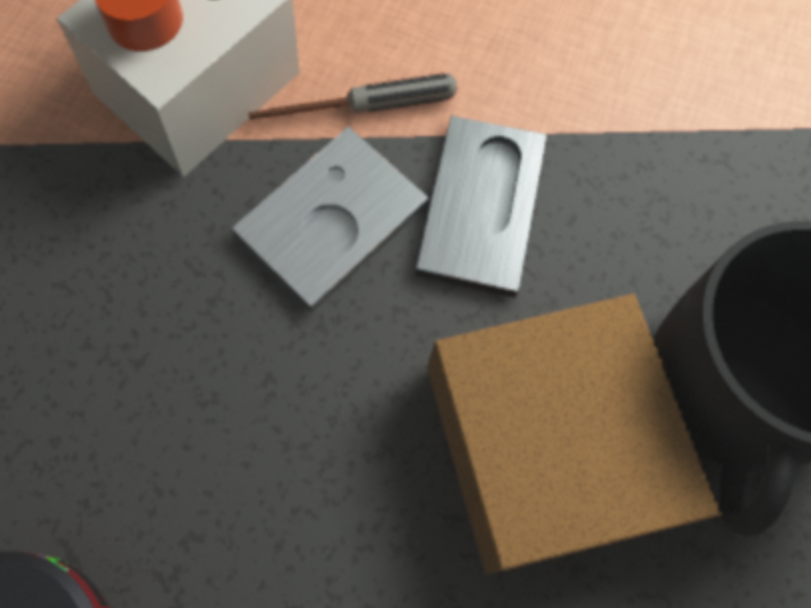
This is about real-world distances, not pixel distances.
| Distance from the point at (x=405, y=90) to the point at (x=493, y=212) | 7.7cm |
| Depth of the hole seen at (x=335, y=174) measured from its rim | 0.3cm |
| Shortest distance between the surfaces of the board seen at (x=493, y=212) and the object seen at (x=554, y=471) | 2.2cm |
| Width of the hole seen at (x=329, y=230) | 2.8cm |
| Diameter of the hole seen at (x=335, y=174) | 0.9cm |
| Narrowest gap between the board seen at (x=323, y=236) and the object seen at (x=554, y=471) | 5.6cm |
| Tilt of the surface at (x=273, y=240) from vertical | 90 degrees |
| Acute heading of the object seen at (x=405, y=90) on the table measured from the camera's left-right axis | 11 degrees |
